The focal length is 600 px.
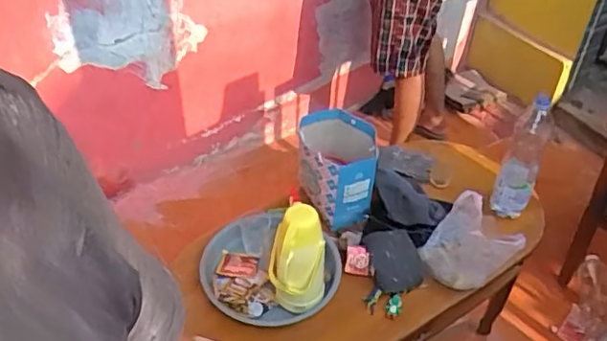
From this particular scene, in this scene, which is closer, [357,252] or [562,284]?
[357,252]

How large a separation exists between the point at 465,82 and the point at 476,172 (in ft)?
3.160

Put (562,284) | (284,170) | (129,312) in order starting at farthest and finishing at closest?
1. (284,170)
2. (562,284)
3. (129,312)

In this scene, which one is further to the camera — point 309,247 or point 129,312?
point 309,247

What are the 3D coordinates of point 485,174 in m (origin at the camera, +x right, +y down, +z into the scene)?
(0.463, 0.011, 1.526)

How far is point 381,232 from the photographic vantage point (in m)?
1.298

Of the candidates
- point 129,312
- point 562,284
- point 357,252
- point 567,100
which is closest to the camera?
point 129,312

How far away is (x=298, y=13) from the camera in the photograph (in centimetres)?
185.8

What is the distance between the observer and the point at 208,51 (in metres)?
1.773

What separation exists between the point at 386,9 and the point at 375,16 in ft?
0.251

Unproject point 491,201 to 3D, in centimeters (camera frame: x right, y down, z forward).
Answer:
(44.6, 7.4, 142.6)

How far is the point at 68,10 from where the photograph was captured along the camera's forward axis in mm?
1490

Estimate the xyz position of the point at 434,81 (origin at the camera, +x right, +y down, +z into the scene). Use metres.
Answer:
(0.458, -0.310, 2.108)

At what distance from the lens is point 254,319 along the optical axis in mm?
1178

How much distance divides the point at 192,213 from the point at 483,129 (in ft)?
3.744

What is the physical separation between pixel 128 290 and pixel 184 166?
1723mm

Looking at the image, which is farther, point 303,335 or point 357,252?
point 357,252

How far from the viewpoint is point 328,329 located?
46.45 inches

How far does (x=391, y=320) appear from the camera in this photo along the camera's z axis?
1223 mm

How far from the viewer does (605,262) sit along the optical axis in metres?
1.866

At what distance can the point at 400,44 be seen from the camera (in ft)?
5.549

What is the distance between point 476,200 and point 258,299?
52.1 centimetres

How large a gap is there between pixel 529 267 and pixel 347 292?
2.932 ft
